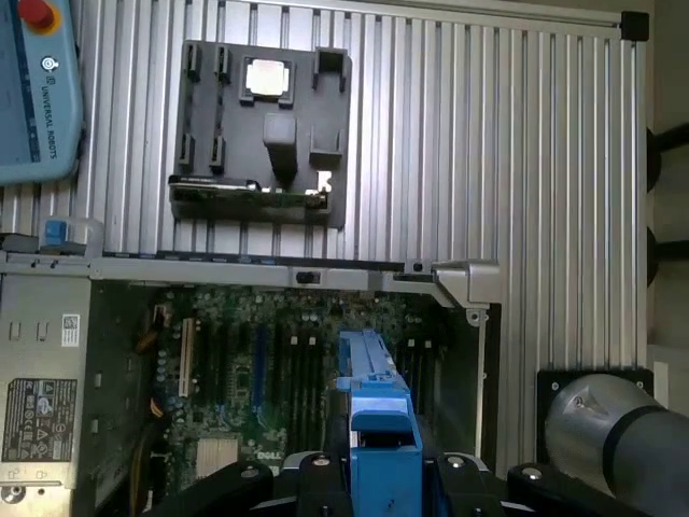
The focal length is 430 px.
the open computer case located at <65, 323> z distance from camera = 333 millimeters
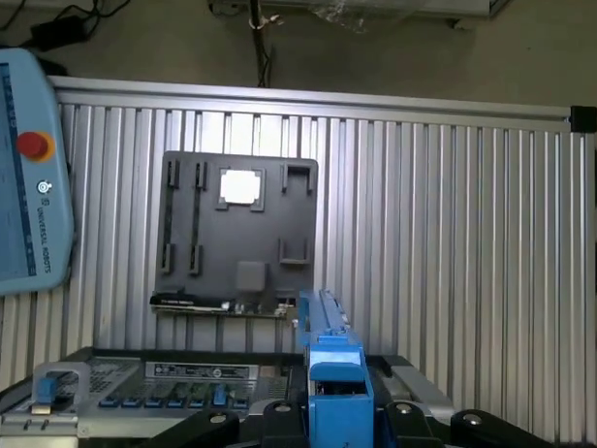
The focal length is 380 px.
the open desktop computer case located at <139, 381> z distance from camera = 432 millimeters
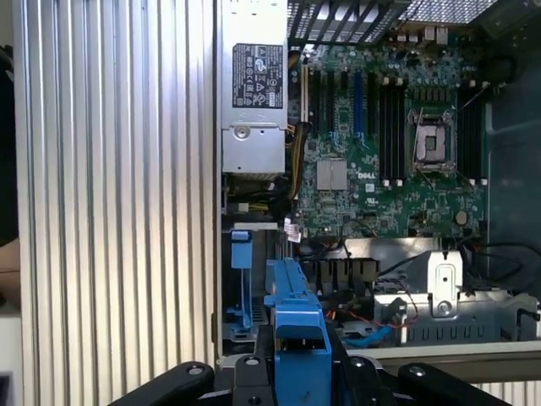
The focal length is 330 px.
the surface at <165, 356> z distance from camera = 498 millimeters
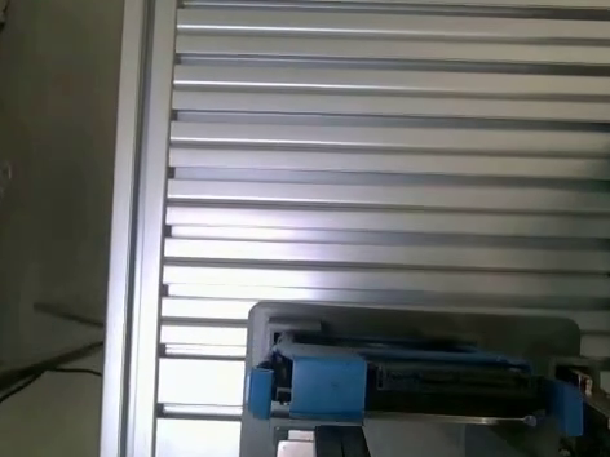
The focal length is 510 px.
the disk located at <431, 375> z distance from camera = 181 millimeters
